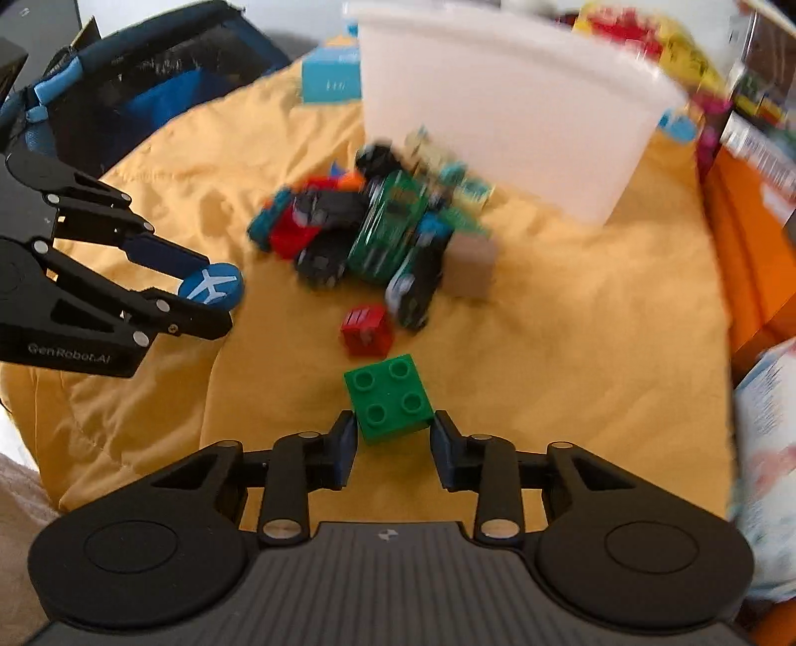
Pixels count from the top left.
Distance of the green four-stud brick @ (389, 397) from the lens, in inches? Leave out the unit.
5.3
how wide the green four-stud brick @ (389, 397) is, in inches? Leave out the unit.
1.1
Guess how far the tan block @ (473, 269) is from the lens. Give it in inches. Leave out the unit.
8.0
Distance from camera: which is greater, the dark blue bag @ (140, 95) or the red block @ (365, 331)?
dark blue bag
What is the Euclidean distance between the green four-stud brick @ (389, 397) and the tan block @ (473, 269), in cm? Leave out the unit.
10.1
